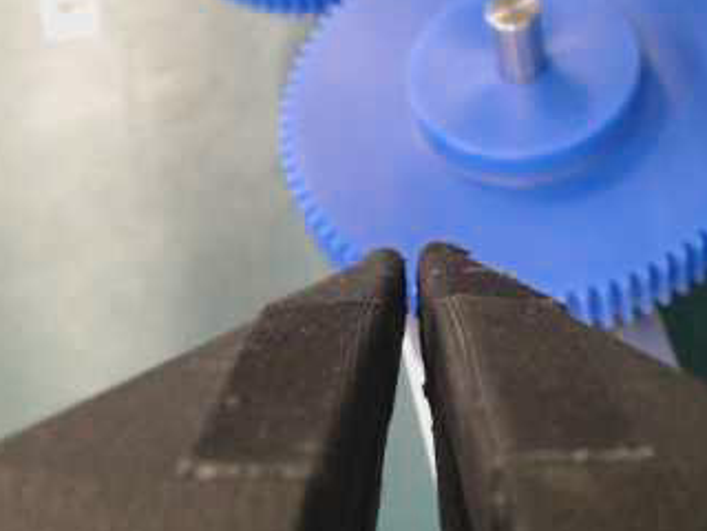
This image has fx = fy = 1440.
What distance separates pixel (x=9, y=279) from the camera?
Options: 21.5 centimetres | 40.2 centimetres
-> 40.2 centimetres
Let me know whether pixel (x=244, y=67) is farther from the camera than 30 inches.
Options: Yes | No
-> No
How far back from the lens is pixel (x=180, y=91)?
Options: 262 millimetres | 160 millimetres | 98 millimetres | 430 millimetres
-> 430 millimetres
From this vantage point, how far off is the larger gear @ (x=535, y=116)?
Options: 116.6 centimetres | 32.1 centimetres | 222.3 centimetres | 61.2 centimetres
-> 32.1 centimetres
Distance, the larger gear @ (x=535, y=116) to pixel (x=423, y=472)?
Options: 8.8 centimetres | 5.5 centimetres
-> 8.8 centimetres
